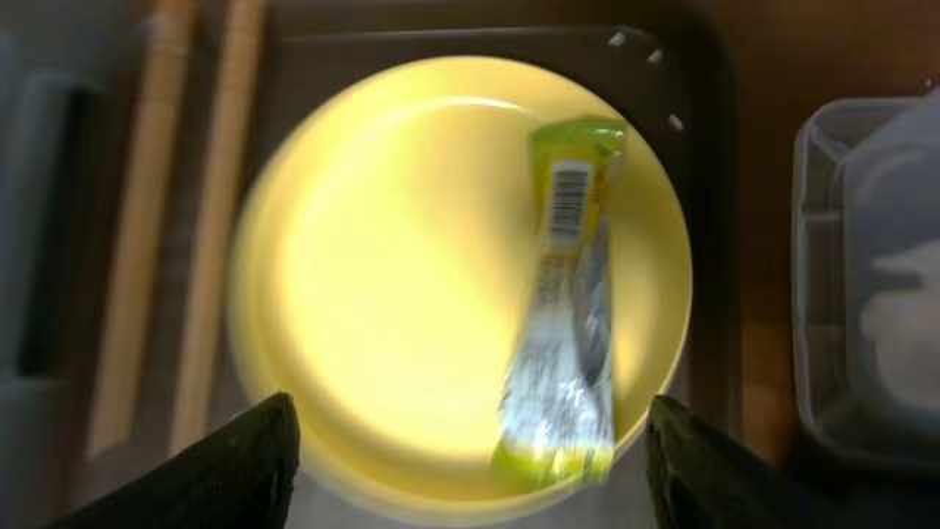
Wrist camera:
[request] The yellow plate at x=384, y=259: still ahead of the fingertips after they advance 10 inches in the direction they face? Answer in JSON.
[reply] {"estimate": false}
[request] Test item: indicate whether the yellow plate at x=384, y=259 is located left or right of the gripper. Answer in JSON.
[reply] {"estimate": "left"}
